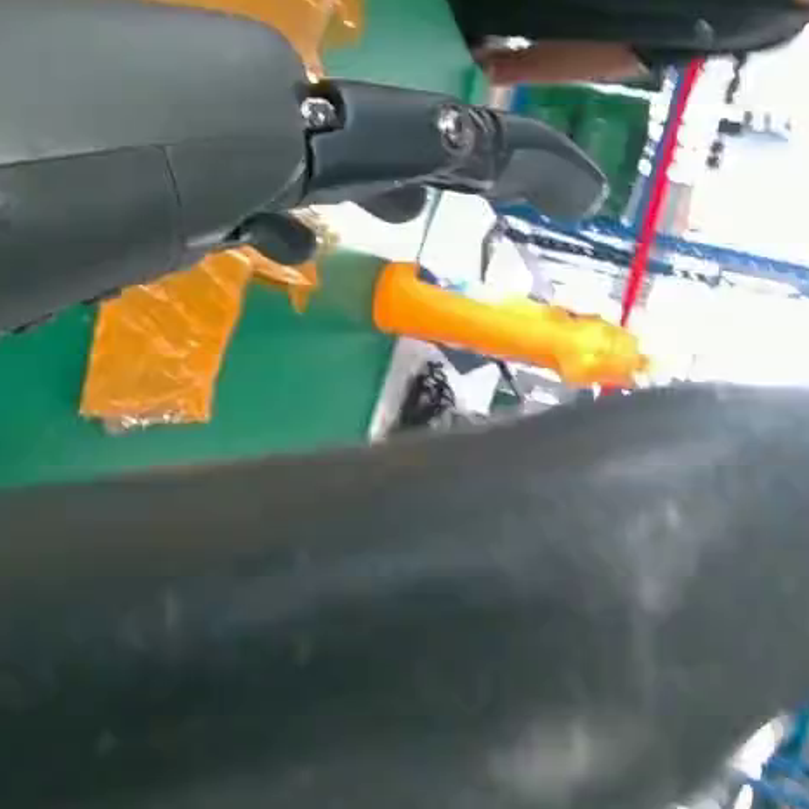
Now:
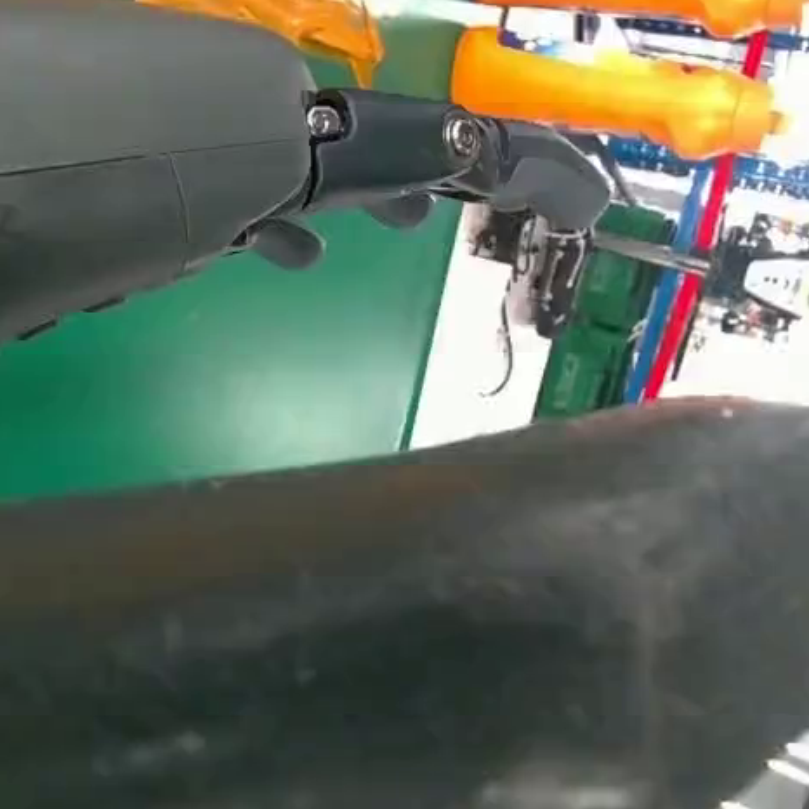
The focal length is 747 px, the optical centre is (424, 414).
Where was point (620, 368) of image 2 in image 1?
hidden
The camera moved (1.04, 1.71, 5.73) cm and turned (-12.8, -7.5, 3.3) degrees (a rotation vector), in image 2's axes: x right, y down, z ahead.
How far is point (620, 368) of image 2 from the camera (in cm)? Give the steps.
Match in image 1: hidden, so can't triangulate
Estimated depth ≈ 232.6 cm
